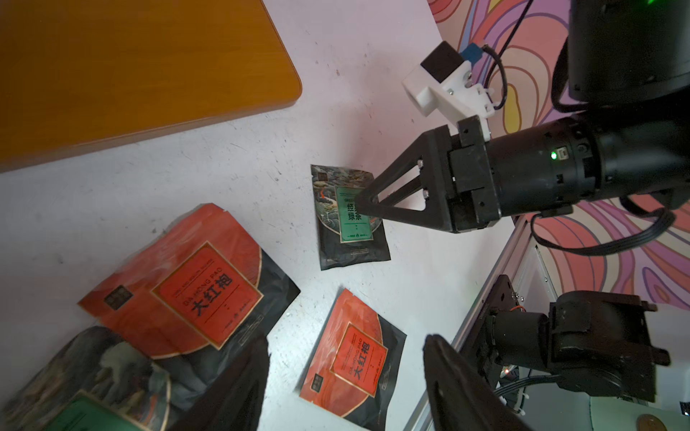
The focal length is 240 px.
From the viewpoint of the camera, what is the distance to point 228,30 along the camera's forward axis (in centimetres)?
18.4

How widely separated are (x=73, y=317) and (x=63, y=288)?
0.046 feet

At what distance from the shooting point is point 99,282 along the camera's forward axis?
0.408 feet

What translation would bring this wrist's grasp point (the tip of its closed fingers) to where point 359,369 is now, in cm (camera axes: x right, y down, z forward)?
(1.1, 7.1, 10.2)

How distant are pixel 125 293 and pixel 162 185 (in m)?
0.060

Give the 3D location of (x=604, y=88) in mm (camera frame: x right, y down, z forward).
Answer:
(146, -65, 136)

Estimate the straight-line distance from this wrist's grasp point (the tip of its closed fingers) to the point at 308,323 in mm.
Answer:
100

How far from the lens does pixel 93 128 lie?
0.127 meters

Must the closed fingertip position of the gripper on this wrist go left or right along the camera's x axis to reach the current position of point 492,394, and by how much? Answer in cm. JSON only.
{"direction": "right", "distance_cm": 3.9}

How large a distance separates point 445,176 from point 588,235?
50.6 centimetres

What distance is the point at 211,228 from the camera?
0.503ft

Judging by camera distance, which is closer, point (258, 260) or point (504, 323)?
point (258, 260)

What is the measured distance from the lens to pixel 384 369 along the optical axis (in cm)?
21.3

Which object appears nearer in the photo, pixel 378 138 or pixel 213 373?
pixel 213 373

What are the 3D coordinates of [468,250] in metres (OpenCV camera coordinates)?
(0.179, 0.053, 0.352)

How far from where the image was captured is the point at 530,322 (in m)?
0.289

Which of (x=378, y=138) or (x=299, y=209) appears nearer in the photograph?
(x=299, y=209)

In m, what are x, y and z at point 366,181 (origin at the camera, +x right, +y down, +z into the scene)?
(0.021, -0.030, 0.254)

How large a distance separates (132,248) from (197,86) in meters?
0.105

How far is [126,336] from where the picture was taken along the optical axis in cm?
12.4

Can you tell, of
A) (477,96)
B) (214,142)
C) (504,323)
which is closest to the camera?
(214,142)

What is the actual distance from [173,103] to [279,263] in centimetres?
12.0

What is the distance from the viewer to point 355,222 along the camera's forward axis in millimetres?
234

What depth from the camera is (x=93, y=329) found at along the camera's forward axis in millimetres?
118

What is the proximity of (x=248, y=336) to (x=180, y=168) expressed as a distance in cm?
11.1

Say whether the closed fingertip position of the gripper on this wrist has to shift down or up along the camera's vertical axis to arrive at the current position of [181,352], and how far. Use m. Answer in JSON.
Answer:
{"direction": "down", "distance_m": 0.023}

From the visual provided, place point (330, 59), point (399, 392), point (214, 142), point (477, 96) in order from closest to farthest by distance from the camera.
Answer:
point (214, 142) → point (477, 96) → point (399, 392) → point (330, 59)
